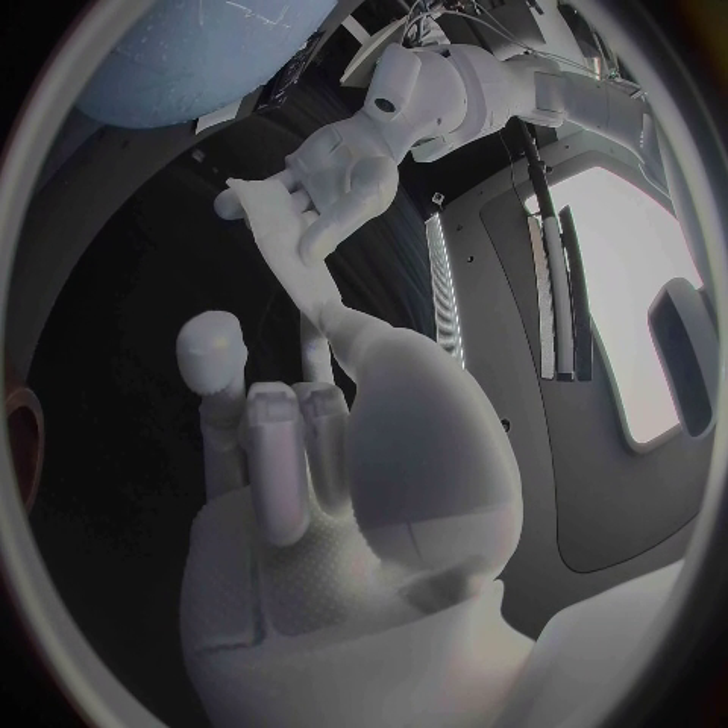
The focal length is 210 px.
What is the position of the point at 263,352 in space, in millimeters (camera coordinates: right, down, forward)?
(-274, -25, 552)

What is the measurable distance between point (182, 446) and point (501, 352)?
170.7cm

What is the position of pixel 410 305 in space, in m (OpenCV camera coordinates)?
(0.360, -0.322, 1.374)

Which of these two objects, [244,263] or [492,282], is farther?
[492,282]

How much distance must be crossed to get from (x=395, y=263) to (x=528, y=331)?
3.433 ft

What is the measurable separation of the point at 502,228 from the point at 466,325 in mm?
988

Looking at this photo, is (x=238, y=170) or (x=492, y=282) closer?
(x=238, y=170)

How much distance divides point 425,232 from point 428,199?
0.474 metres

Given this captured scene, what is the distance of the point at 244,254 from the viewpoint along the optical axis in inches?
21.79

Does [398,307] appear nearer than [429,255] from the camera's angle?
Yes

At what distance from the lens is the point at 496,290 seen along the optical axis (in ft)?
4.754

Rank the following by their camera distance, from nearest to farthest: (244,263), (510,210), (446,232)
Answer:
(244,263)
(510,210)
(446,232)

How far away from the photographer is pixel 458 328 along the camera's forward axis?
1593 mm

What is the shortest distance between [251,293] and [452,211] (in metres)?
2.704

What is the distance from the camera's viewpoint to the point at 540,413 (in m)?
0.937

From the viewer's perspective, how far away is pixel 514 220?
149.2cm

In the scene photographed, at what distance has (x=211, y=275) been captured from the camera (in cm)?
46.5

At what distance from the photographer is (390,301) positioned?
1.172 metres

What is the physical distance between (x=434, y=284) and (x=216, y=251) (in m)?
1.879

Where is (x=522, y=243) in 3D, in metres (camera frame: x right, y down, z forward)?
(1.475, -0.865, 1.369)

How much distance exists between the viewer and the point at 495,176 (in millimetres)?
1865

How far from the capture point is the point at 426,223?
247.5 cm

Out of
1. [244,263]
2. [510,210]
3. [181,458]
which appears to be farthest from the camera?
[510,210]
